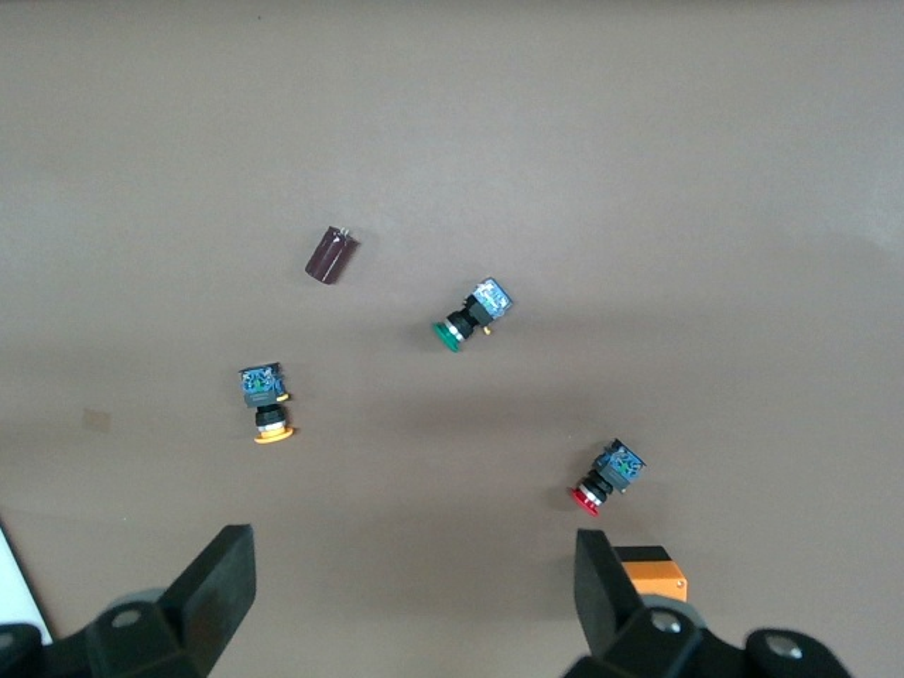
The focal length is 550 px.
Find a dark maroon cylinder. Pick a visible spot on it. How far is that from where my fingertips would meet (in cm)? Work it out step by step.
Where the fingertips would meet: at (419, 540), depth ~ 16.4 cm
Dark maroon cylinder: at (328, 262), depth ~ 53.2 cm
Forward = object depth - fingertip depth = 53.2 - 16.4 = 36.8 cm
Right of the fingertips ~ -11.3 cm
Down from the fingertips ~ -13.7 cm
Distance = sqrt(forward**2 + right**2 + down**2) = sqrt(36.8**2 + (-11.3)**2 + (-13.7)**2) = 40.9 cm
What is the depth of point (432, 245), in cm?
55.2
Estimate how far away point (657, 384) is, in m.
0.571
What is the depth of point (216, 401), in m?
0.585
